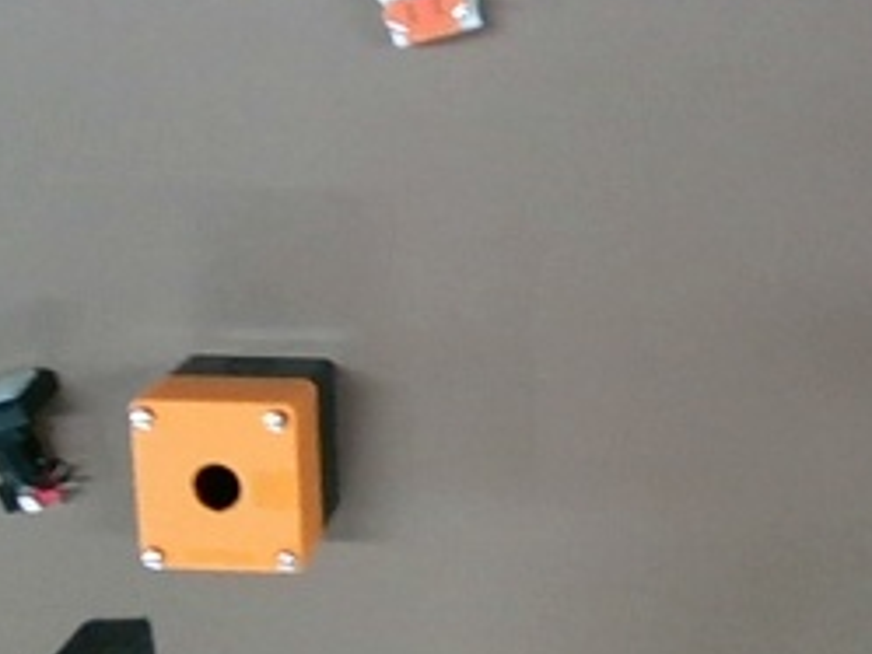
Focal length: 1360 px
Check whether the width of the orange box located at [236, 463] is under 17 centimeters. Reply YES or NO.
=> YES
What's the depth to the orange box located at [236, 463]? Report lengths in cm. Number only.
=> 57.7
